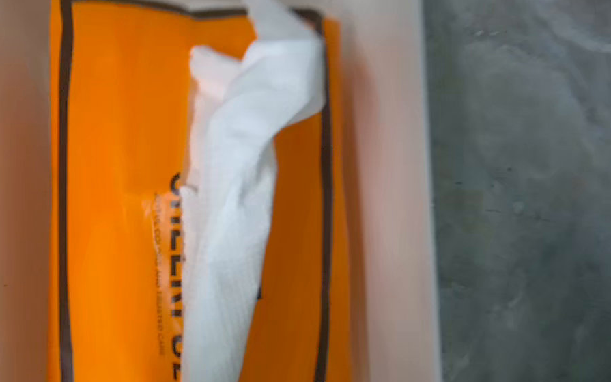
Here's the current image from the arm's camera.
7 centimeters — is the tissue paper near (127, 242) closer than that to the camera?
no
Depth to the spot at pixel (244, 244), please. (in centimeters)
Approximately 13.1 centimeters.
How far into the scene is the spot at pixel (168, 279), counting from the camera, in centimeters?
14.4 centimeters, roughly.
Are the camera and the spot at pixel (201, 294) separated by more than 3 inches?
yes
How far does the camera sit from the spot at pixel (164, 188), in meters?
The camera is 0.147 meters from the spot at pixel (164, 188).
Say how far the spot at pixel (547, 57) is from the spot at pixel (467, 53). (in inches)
That's roughly 1.7 inches.
